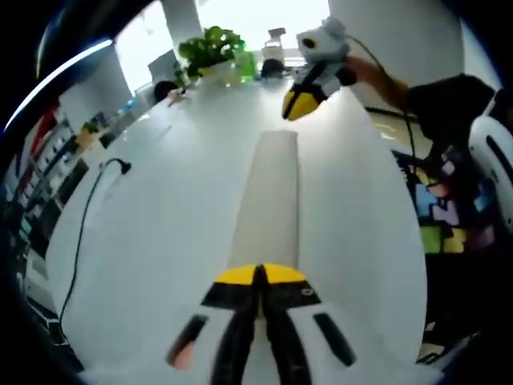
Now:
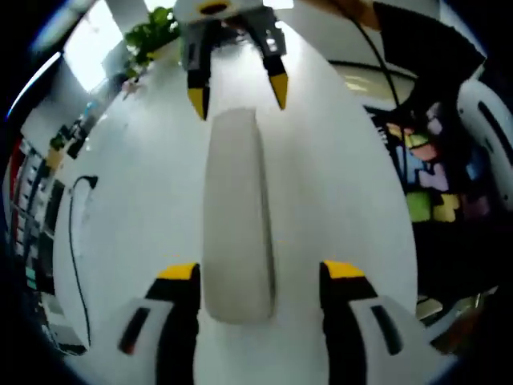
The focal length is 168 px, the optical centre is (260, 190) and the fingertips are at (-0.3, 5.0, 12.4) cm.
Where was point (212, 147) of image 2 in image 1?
[256, 159]
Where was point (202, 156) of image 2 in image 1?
[241, 168]
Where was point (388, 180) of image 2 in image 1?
[406, 218]
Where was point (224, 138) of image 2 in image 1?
[268, 153]
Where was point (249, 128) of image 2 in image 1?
[292, 148]
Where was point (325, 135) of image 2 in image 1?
[354, 167]
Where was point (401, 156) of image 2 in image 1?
[418, 192]
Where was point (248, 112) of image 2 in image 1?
[291, 134]
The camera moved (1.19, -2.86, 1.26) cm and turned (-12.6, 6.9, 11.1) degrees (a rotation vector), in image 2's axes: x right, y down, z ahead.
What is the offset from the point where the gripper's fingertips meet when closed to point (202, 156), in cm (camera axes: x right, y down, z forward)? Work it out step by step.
In image 1: (241, 168)
Lens distortion: too large to triangulate
Estimated depth ≈ 21.2 cm
Right of the camera ≈ -7.8 cm
Down from the camera ≈ -4.7 cm
Offset = (right, down, depth) - fingertips = (-7.8, -4.7, 21.2) - (-0.3, 5.0, 12.4) = (-7.5, -9.7, 8.8) cm
Between the fingers? no
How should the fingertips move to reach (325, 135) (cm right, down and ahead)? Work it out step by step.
In image 1: (354, 167)
Lens distortion: large, but it mostly cancels out here
Without the rotation = (354, 167) rotated by (12.6, -6.9, -11.1) degrees = (325, 114)
Disparity in y = 114 - 135 = -21 px
Pixels from centre = 114 - 190 = -76 px
Depth = (focal length * move down - pixels from centre * move ahead) / disparity = (168 * (-2.86) - (-76) * 1.26) / (-21) = (-480.48 - (-95.76)) / (-21) = -384.72 / (-21) = 18.3 cm
Right of the camera ≈ 7.7 cm
Down from the camera ≈ -6.7 cm
Offset = (right, down, depth) - fingertips = (7.7, -6.7, 18.3) - (-0.3, 5.0, 12.4) = (8.0, -11.7, 5.9) cm
Between the fingers? no
